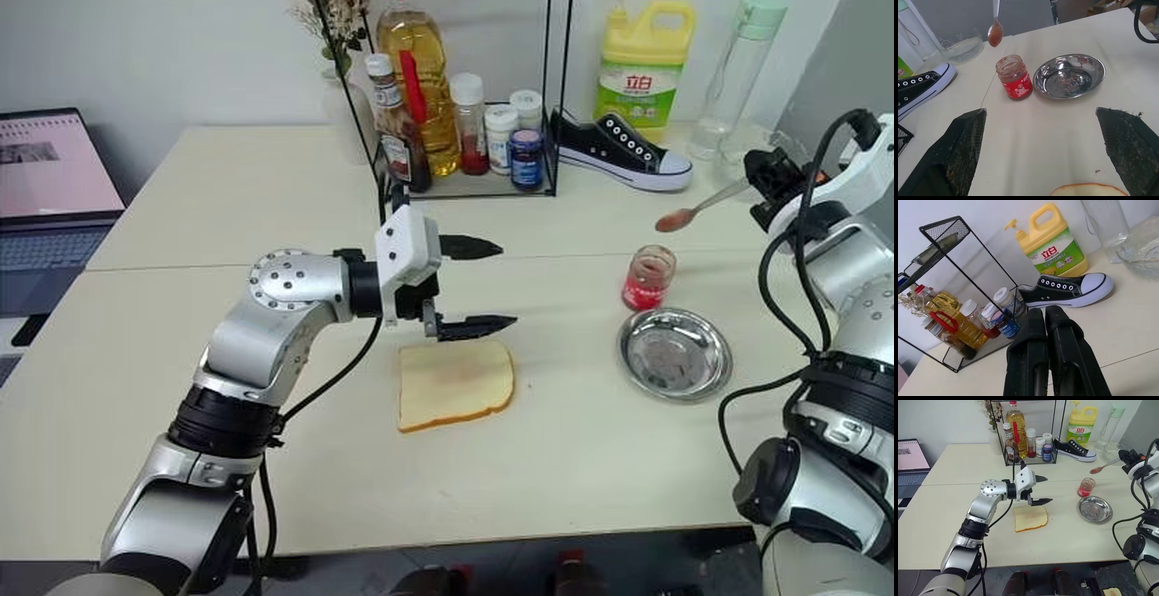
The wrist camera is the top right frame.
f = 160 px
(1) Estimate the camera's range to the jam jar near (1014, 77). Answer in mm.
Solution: roughly 299 mm
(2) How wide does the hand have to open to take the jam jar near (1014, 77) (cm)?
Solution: roughly 5 cm
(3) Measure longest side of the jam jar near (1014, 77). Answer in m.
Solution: roughly 0.09 m
